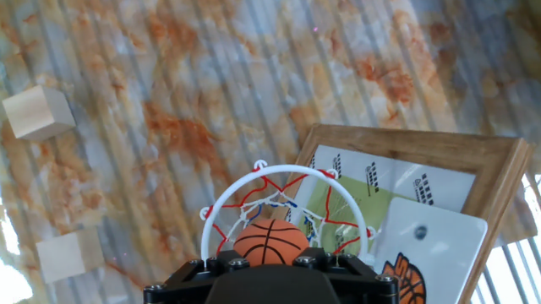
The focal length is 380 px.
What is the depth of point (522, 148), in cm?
26.1
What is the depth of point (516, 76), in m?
0.587
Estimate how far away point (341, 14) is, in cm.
59.6
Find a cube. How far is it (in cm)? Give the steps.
Position in the image: (38, 112)
Endpoints: (29, 90), (48, 137)
Size in pixels = sqrt((48 - 29)^2 + (137 - 90)^2) = 51 px
Physical size ≈ 7.2 cm
Distance from the camera = focal length * physical size / size in pixels = 380 * 7.2 / 51 = 53.6 cm
